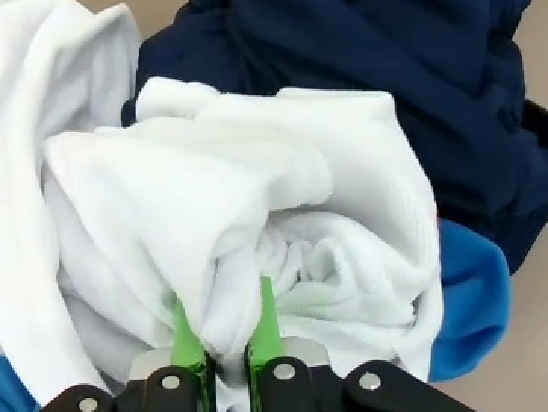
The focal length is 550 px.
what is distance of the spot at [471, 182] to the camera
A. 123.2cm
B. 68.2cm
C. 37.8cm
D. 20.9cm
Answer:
D.
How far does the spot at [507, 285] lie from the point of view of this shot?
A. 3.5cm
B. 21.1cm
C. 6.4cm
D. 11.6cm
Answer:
B.
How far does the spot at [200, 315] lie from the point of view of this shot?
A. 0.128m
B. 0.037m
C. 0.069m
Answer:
A.
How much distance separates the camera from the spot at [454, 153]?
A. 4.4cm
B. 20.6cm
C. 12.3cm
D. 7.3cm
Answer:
B.
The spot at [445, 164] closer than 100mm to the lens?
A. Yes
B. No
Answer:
B.
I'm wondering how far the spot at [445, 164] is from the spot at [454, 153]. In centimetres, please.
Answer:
0.5cm.
